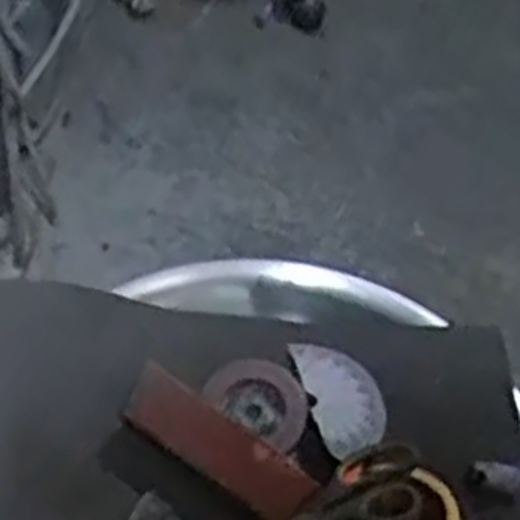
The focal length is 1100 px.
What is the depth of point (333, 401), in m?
1.000
